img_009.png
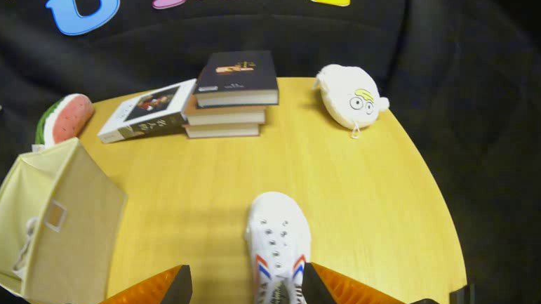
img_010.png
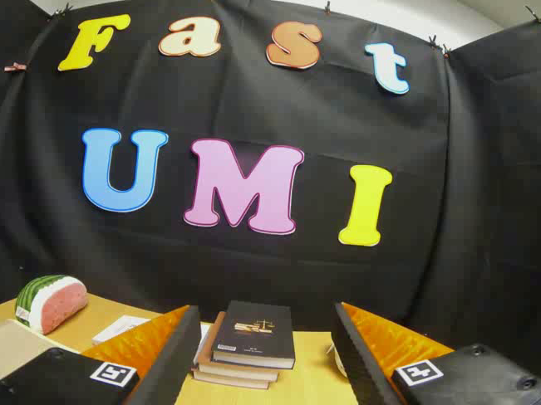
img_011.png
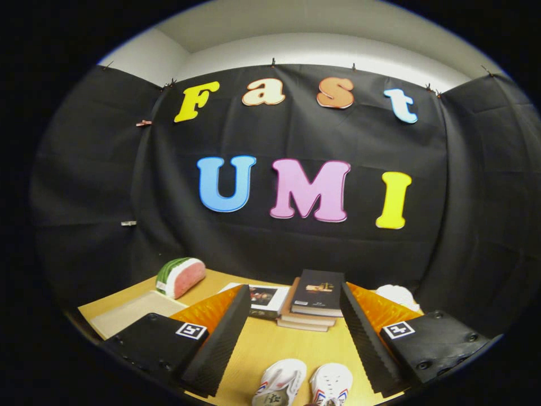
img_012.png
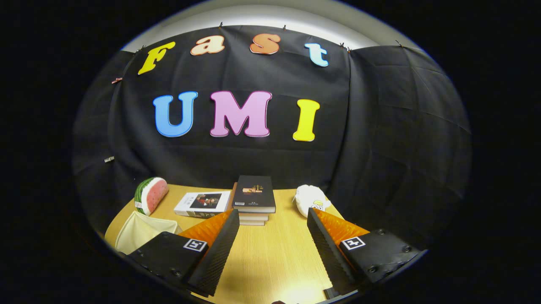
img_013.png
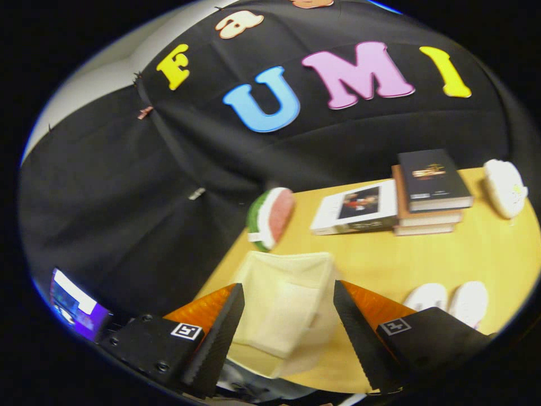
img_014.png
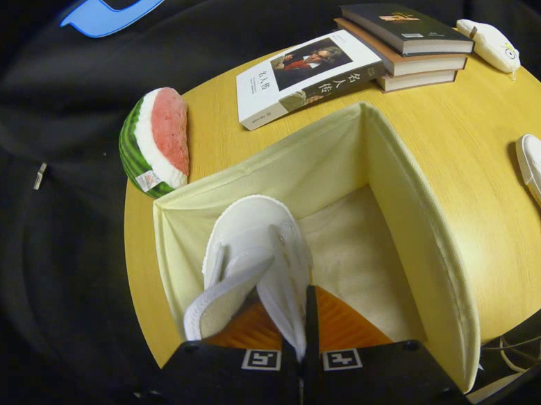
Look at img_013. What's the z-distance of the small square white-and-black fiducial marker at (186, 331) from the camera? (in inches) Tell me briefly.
Depth: 2.4 inches.
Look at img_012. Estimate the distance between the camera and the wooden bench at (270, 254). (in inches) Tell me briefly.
I'd say 13.9 inches.
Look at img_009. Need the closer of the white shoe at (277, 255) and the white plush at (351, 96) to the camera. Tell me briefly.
The closer one is the white shoe.
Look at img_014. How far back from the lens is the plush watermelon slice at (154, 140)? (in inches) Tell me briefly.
About 12.8 inches from the camera.
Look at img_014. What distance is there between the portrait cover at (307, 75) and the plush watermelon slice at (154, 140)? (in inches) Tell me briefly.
Straight line: 10.7 inches.
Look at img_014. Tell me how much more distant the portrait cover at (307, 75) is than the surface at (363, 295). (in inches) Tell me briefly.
Depth difference is 2.4 inches.
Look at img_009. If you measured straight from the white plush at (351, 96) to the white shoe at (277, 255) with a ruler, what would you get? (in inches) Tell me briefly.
15.6 inches
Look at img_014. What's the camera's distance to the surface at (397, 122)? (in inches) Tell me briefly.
11.5 inches from the camera.
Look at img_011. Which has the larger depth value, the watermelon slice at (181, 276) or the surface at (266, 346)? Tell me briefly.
The watermelon slice at (181, 276) is farther.
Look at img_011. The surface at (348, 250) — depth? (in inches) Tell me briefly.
Estimated at 30.5 inches.
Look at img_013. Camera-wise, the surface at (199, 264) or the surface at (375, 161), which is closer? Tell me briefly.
The surface at (375, 161), it seems.
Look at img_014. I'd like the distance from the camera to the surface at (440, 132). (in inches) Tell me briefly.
Roughly 10.2 inches from the viewpoint.
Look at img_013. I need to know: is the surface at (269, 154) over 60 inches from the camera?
no
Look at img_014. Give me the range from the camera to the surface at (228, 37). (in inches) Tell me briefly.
Roughly 17.4 inches.
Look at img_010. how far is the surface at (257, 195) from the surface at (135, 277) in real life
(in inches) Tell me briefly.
roughly 20.5 inches
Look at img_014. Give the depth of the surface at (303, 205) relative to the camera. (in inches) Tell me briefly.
Somewhere near 10.5 inches.
